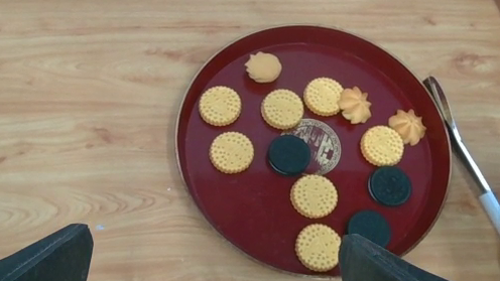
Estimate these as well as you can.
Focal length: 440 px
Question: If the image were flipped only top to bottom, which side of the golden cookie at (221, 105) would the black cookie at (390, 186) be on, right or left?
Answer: right

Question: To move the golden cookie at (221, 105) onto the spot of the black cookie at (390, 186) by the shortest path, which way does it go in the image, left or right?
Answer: right

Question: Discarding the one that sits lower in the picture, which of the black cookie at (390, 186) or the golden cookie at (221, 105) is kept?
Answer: the golden cookie

